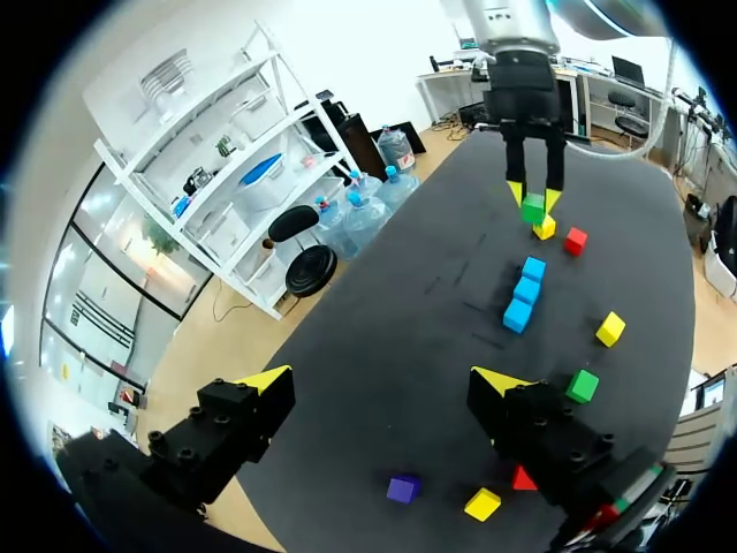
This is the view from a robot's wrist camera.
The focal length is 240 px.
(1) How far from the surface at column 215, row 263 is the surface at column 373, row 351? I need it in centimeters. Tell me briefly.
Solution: I'd say 133.3 cm.
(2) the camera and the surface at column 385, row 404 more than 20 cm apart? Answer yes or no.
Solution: Yes
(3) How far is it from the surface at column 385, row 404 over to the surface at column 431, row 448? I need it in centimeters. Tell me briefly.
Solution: Roughly 9.2 cm.
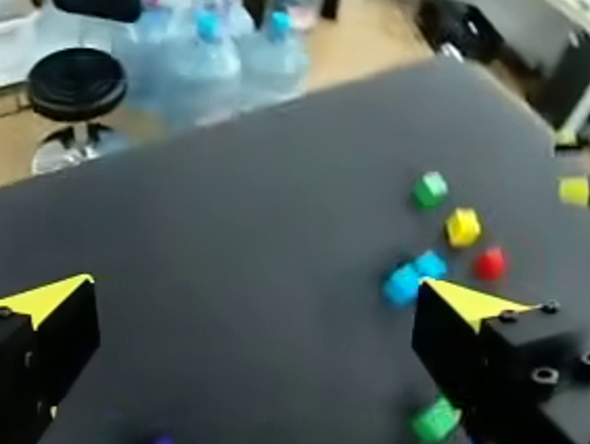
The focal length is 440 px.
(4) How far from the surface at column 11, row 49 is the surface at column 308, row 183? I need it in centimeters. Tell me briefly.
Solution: I'd say 131.3 cm.
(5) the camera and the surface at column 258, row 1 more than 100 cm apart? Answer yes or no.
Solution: Yes
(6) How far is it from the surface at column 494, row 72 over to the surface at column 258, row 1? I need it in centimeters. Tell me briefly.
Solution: Roughly 161.8 cm.
